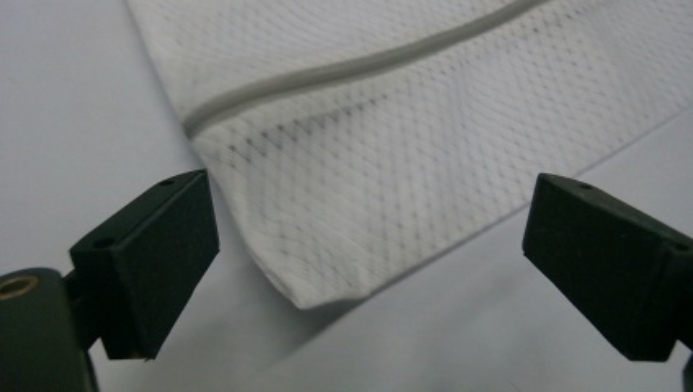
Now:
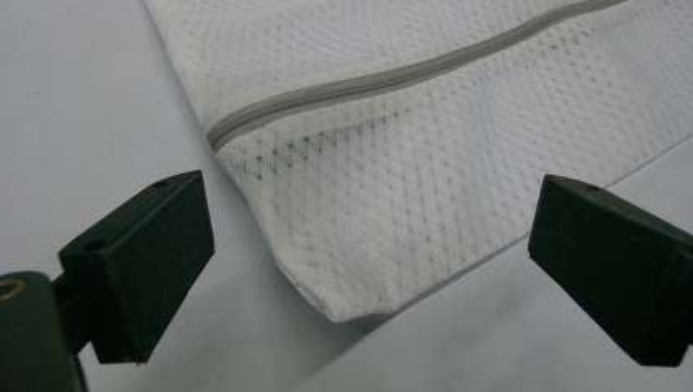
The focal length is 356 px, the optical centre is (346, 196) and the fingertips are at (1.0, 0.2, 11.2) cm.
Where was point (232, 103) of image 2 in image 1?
[207, 91]
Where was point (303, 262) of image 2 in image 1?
[274, 249]
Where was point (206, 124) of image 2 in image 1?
[181, 113]
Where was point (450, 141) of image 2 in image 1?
[426, 128]
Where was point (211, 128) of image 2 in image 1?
[186, 116]
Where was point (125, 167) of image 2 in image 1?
[102, 158]
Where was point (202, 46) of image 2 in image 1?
[178, 32]
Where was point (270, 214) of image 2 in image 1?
[243, 203]
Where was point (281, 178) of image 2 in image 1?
[255, 167]
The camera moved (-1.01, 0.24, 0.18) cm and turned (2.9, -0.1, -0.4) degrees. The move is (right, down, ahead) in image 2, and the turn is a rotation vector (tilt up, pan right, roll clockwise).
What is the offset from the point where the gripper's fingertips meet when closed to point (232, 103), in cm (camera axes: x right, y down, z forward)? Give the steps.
Match in image 1: (207, 91)
Lens distortion: small
Without the rotation = (207, 91) rotated by (-2.9, 0.1, 0.4) degrees = (210, 109)
Disparity in x = 210 - 232 = -22 px
Pixels from centre = 210 - 346 = -136 px
Depth = (focal length * move right - pixels from centre * move ahead) / disparity = (356 * (-1.01) - (-136) * 0.18) / (-22) = (-359.56 - (-24.48)) / (-22) = -335.08 / (-22) = 15.2 cm
Right of the camera = (x - centre x) * depth / focal length = (232 - 346) * 15.2 / 356 = -4.9 cm
Down from the camera = (y - centre y) * depth / focal length = (103 - 196) * 15.2 / 356 = -4.0 cm
Offset = (right, down, depth) - fingertips = (-4.9, -4.0, 15.2) - (1.0, 0.2, 11.2) = (-5.9, -4.2, 4.0) cm
Between the fingers? no
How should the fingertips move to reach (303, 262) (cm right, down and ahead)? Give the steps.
Match in image 1: (274, 249)
Lens distortion: small
Without the rotation = (274, 249) rotated by (-2.9, 0.1, 0.4) degrees = (274, 267)
Disparity in x = 274 - 303 = -29 px
Pixels from centre = 274 - 346 = -72 px
Depth = (focal length * move right - pixels from centre * move ahead) / disparity = (356 * (-1.01) - (-72) * 0.18) / (-29) = (-359.56 - (-12.96)) / (-29) = -346.6 / (-29) = 12.0 cm
Right of the camera = (x - centre x) * depth / focal length = (303 - 346) * 12.0 / 356 = -1.4 cm
Down from the camera = (y - centre y) * depth / focal length = (262 - 196) * 12.0 / 356 = 2.2 cm
Offset = (right, down, depth) - fingertips = (-1.4, 2.2, 12.0) - (1.0, 0.2, 11.2) = (-2.4, 2.0, 0.8) cm
Between the fingers? no
